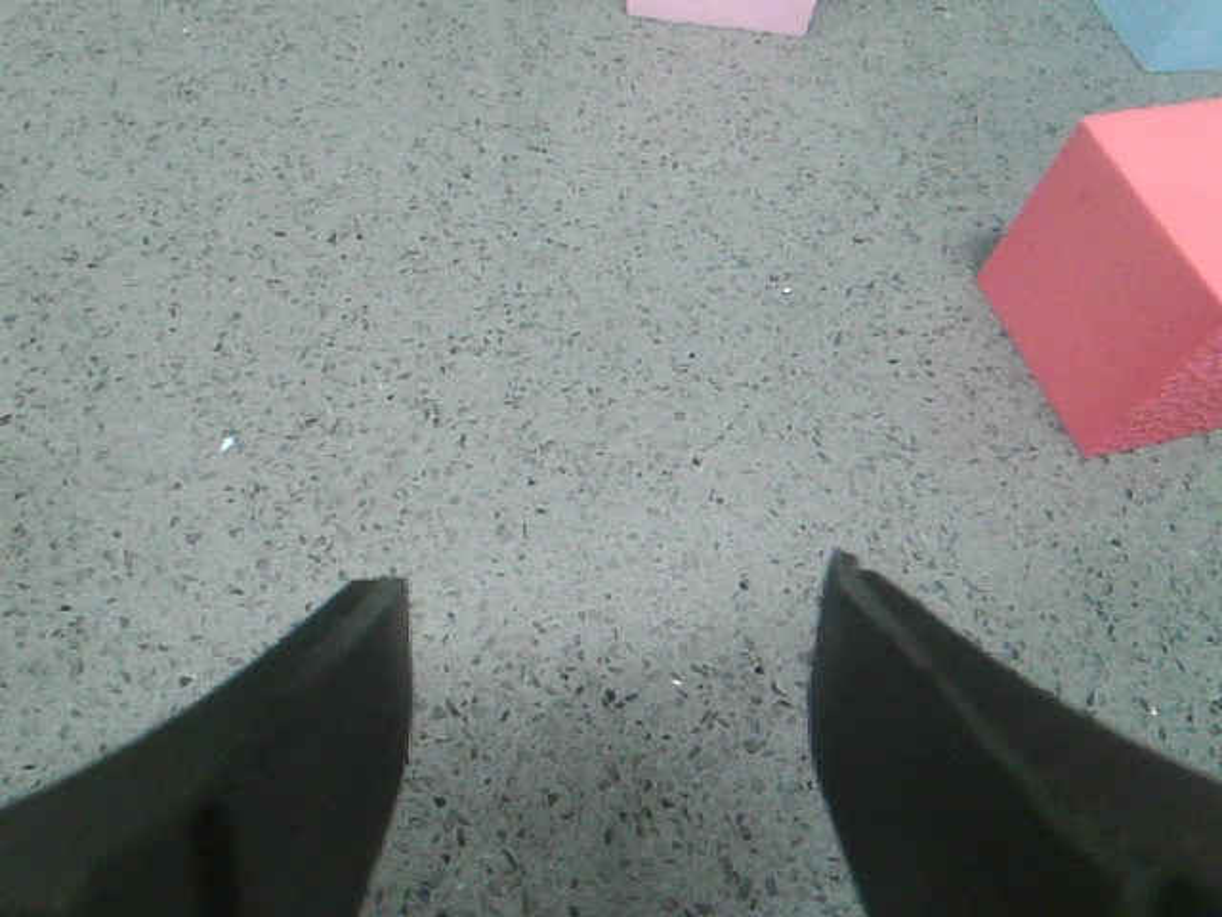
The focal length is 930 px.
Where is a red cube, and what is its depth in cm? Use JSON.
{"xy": [1117, 277], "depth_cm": 22.2}
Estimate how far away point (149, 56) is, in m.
0.284
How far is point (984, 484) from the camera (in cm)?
23.6
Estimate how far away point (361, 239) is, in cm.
25.7
